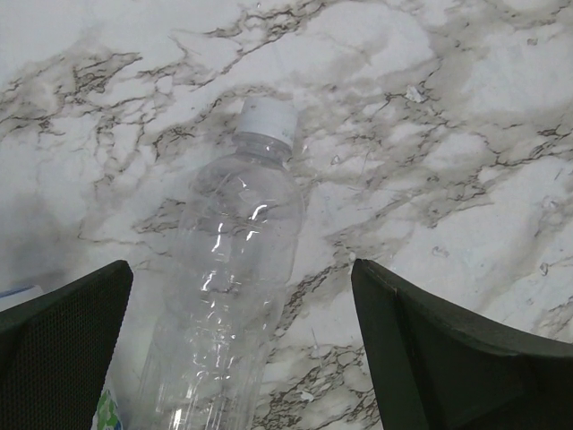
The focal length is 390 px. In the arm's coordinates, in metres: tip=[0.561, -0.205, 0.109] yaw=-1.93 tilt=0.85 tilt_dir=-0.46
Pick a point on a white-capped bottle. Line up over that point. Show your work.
White-capped bottle: at (241, 221)
Where the gripper would land: (229, 245)
Error right in the picture: about 0.007 m
Error up in the picture: about 0.015 m
Picture right, in the arm's axes = (cos(yaw), sin(yaw)) = (cos(-1.93), sin(-1.93)) = (-0.352, -0.936)
Picture up, in the arm's axes = (-sin(yaw), cos(yaw)) = (0.936, -0.352)
Move = error right * picture right + error up * picture up = 0.007 * (-0.352, -0.936) + 0.015 * (0.936, -0.352) = (0.012, -0.012) m
Target = tip + move = (0.561, -0.205) + (0.012, -0.012) = (0.573, -0.217) m
Distance to move = sqrt(0.012^2 + (-0.012)^2) = 0.017 m
Lined up before moving (within 0.02 m)? 0.017 < 0.02, so yes
